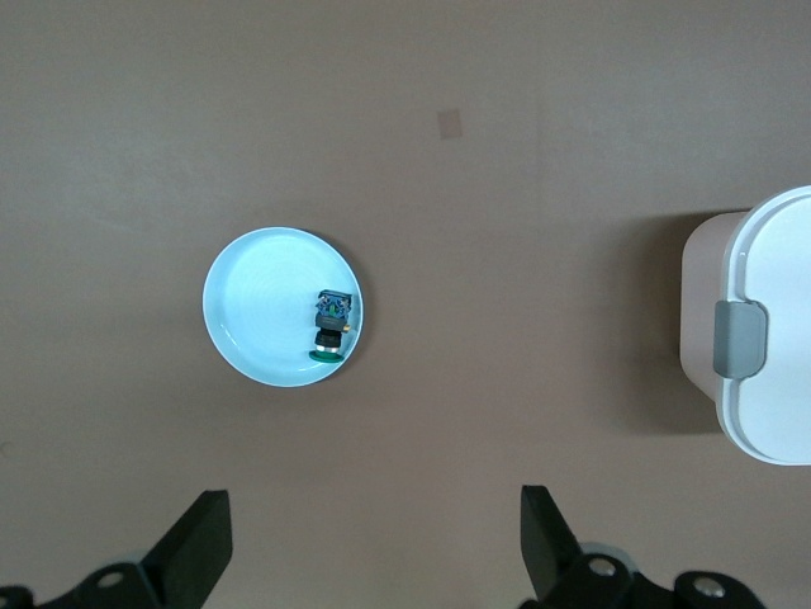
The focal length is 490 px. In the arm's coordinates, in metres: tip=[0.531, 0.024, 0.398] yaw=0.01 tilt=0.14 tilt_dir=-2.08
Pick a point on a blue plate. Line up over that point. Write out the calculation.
Blue plate: at (266, 279)
Going straight down, the gripper lands at: (424, 290)
Offset right in the image ~ -0.181 m
Offset up in the image ~ 0.017 m
Image right, in the arm's axes = (cos(yaw), sin(yaw)) = (cos(0.01), sin(0.01)) = (1.000, 0.010)
Image up, in the arm's axes = (-sin(yaw), cos(yaw)) = (-0.010, 1.000)
Move = offset right * image right + offset up * image up = -0.181 * (1.000, 0.010) + 0.017 * (-0.010, 1.000) = (-0.181, 0.015) m
New position = tip + move = (0.531, 0.024) + (-0.181, 0.015) = (0.350, 0.039) m
Distance to move = sqrt((-0.181)**2 + 0.015**2) = 0.182 m
Lined up before moving (within 0.02 m)? 0.182 >= 0.02, so no
